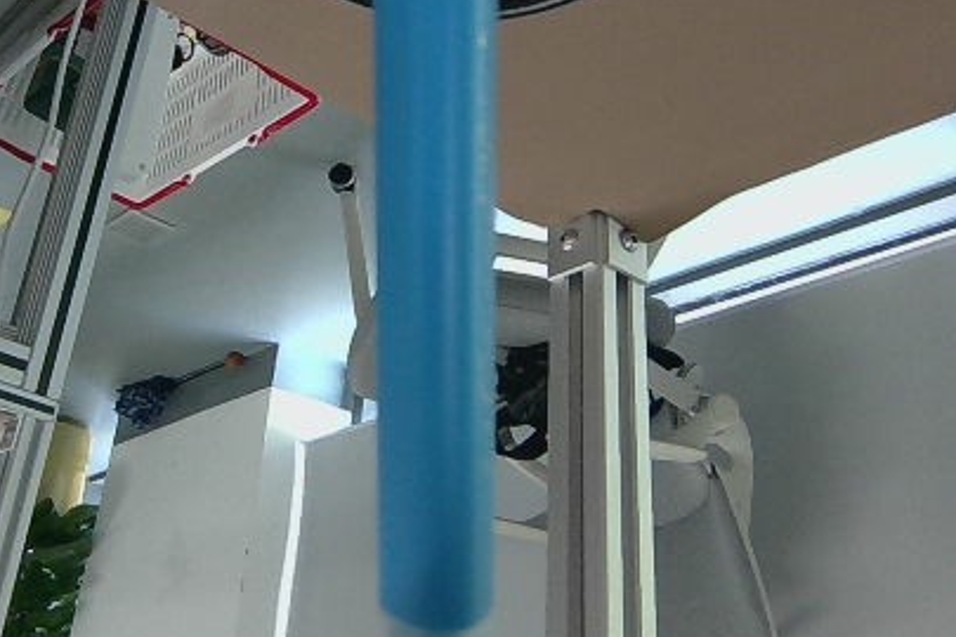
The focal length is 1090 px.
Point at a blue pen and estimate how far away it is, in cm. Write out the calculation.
Position in the image: (433, 248)
Opposite edges: (378, 289), (494, 289)
Apparent size = 494 - 378 = 116 px
Real size ≈ 1.2 cm
Depth = focal length · real size / apparent size = 1090 · 1.2 / 116 = 11.3 cm
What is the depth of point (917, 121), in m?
0.402
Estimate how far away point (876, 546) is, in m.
1.620
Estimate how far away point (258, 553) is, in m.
2.736
